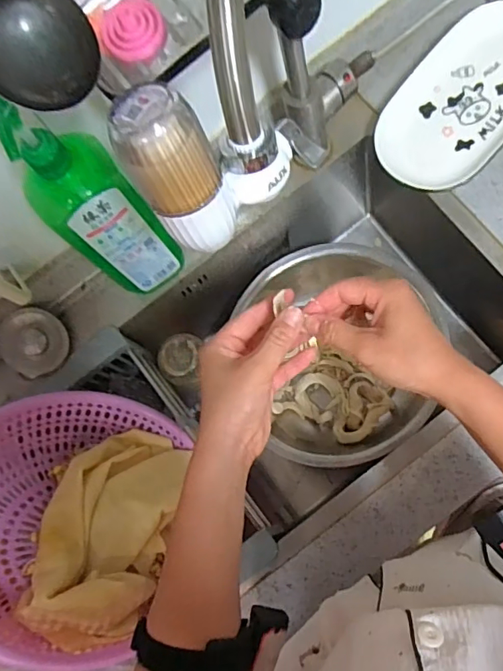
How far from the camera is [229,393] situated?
38.5cm

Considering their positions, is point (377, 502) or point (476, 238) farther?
point (476, 238)

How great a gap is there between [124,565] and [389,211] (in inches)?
25.45

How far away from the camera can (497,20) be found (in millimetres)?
683

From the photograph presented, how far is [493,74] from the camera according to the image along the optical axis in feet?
2.200

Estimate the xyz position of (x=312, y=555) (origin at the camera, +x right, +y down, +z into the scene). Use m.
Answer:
(0.075, 0.264, 0.542)

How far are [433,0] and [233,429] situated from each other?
2.174 feet

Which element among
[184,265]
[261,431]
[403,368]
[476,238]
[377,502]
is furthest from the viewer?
[184,265]

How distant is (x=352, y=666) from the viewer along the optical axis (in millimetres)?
288

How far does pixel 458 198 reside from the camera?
0.632 m

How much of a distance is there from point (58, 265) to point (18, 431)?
0.717 ft

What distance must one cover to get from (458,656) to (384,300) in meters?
0.247

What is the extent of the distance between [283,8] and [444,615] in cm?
51.6

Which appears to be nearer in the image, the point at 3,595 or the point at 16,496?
the point at 3,595

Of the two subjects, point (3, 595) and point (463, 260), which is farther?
point (463, 260)

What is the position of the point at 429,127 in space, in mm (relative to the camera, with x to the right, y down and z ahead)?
(239, -260, 669)

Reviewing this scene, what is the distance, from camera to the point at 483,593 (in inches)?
15.07

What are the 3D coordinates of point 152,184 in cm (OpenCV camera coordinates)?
(-6.0, -9.3, 36.5)

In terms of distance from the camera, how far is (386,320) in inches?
14.57

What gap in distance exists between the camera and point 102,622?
0.504 metres

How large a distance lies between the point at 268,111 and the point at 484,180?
29.0cm

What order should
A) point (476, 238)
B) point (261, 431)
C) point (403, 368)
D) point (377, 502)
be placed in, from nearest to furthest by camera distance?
point (403, 368), point (261, 431), point (377, 502), point (476, 238)

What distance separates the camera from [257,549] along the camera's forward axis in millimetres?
564
